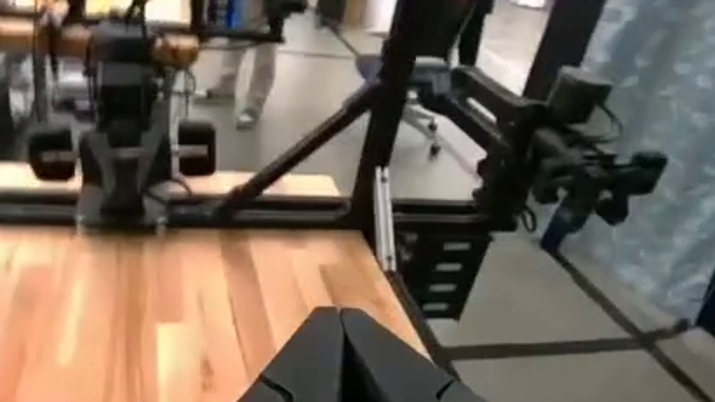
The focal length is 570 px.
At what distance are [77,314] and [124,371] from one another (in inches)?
4.35

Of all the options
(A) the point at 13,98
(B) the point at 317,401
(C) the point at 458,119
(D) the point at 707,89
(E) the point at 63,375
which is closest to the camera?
(B) the point at 317,401

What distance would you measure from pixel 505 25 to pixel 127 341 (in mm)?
4509

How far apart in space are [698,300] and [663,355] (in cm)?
33.4

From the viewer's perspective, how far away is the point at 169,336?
62.5 centimetres

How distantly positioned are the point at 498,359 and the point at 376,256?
1.592 m

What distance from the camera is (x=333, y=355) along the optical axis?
3.18 inches

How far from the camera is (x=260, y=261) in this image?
0.799 metres

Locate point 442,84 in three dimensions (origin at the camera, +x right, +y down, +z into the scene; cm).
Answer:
(16.2, -22.5, 114.1)

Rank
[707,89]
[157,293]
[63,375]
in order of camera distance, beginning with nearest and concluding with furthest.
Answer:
[63,375]
[157,293]
[707,89]

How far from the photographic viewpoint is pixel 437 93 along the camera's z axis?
1153 millimetres

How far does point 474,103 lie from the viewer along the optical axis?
1119mm

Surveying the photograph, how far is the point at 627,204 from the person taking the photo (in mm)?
862

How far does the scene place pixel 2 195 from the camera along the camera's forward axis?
2.529 feet

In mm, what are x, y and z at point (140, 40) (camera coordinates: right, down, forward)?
(-245, -180, 622)

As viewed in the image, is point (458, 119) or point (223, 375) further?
point (458, 119)

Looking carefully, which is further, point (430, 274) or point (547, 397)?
point (547, 397)

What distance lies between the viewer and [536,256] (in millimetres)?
3084

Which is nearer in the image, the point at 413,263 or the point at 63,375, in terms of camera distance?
the point at 63,375

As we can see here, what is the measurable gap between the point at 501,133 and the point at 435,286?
293 mm

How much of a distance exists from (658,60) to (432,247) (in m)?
2.255

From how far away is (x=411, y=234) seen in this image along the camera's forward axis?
971mm

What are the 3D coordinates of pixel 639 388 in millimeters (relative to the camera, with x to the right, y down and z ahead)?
(1101, 743, 2289)
